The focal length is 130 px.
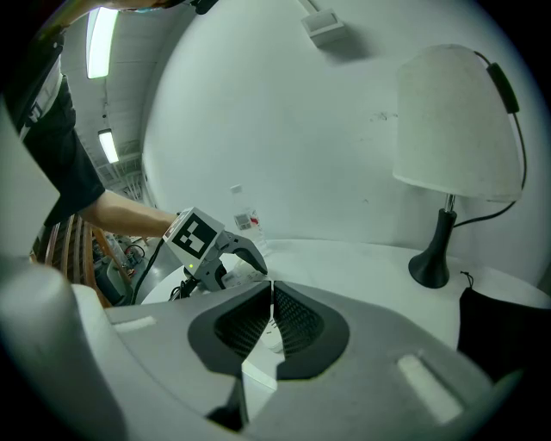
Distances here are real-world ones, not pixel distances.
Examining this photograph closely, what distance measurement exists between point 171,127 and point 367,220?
4.015 feet

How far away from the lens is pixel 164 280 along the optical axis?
36.6 cm

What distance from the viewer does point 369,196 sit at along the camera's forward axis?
27.1 cm

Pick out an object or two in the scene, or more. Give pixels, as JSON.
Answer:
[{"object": "white table lamp", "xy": [456, 129]}]

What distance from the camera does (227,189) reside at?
563mm

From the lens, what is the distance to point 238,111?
14.27 inches

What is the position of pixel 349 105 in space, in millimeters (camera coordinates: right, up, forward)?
(163, 246, 210)

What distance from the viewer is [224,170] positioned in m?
0.52

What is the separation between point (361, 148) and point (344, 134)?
0.05 meters

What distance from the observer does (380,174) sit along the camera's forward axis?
0.24 m

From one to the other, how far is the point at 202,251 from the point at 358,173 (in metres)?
0.35

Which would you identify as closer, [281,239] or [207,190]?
[281,239]

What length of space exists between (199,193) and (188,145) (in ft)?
0.96

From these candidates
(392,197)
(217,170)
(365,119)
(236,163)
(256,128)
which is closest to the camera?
(365,119)

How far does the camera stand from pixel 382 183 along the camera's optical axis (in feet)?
0.79

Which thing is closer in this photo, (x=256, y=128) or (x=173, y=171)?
(x=256, y=128)

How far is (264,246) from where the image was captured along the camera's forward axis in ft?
1.29

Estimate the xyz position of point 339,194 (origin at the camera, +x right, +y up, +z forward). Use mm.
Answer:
(167, 61, 312)
